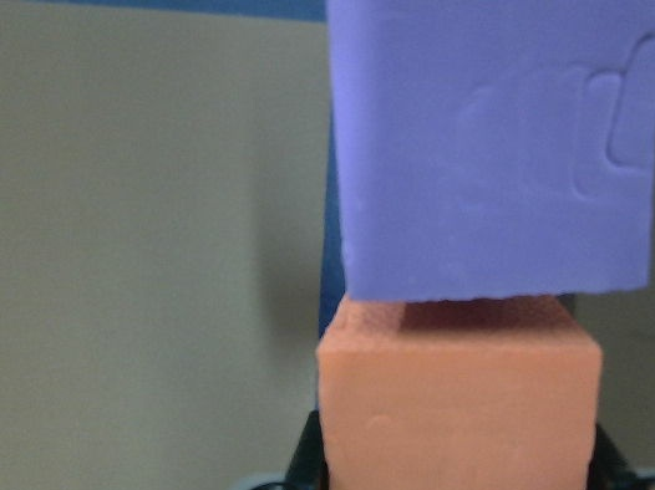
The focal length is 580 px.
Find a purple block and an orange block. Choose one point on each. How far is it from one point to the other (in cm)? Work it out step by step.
Purple block: at (492, 149), depth ≈ 10.6 cm
Orange block: at (455, 449), depth ≈ 12.2 cm
Difference across the image ≈ 5.9 cm
Depth difference = 12.2 - 10.6 = 1.6 cm
Total distance = √(difference across the image² + depth difference²) = √(5.9² + 1.6²) = 6.1 cm
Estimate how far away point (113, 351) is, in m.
0.182
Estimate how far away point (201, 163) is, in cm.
16.8
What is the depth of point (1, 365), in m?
0.185
